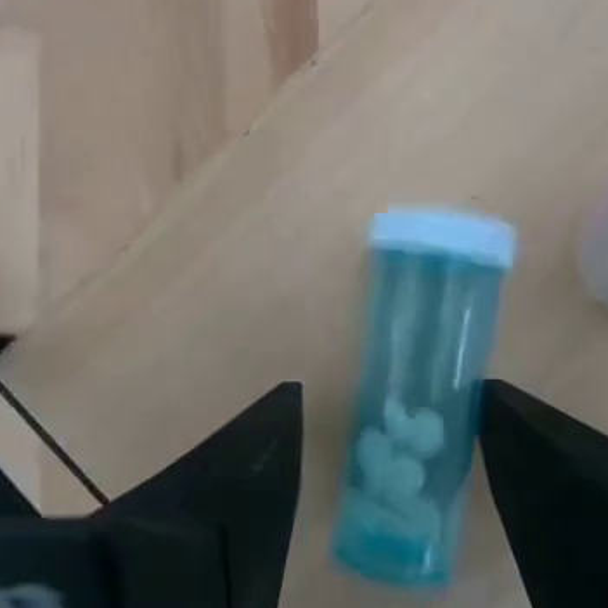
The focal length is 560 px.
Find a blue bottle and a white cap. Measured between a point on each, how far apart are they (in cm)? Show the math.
Blue bottle: at (442, 252), depth ≈ 9.5 cm
White cap: at (473, 236), depth ≈ 9.6 cm
Offset in the image plane ≈ 0.6 cm
Depth offset = 9.6 - 9.5 = 0.1 cm
Distance = √(offset in the image plane² + depth offset²) = √(0.6² + 0.1²) = 0.6 cm
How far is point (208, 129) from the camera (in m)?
0.266
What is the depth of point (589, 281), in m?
0.109
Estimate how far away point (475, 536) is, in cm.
10.8
